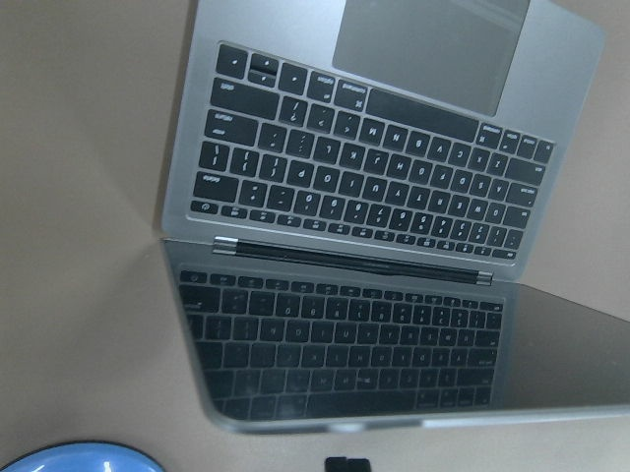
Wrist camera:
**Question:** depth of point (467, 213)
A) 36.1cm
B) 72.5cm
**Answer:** A)

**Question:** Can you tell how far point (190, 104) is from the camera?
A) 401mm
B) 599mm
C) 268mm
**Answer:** C)

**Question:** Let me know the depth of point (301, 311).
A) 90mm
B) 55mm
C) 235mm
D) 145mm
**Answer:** C)

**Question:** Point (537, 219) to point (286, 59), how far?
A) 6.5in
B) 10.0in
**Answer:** B)

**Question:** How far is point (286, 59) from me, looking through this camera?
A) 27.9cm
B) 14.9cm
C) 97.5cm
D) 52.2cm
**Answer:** A)

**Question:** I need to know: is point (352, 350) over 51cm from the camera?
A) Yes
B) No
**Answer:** B)

